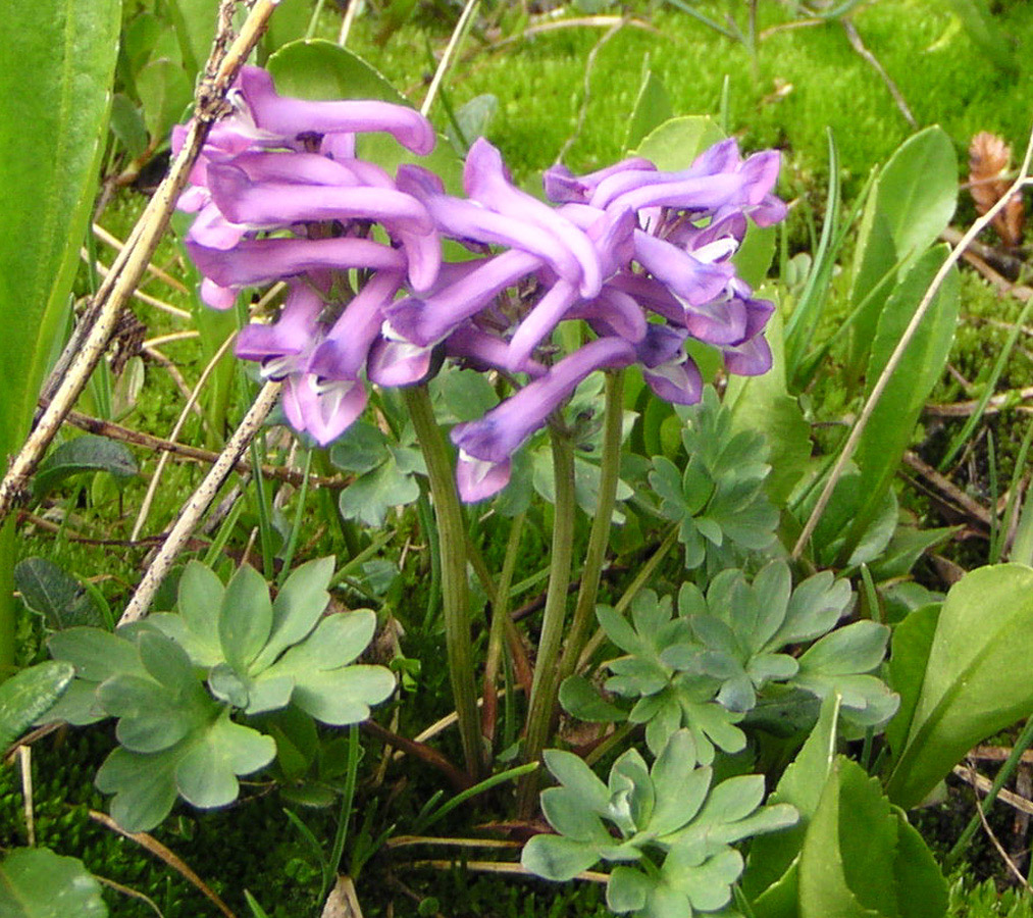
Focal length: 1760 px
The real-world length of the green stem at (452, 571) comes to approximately 5.5 cm.
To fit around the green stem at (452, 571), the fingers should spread 0.3 cm.
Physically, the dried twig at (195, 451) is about 4.8 cm in length.
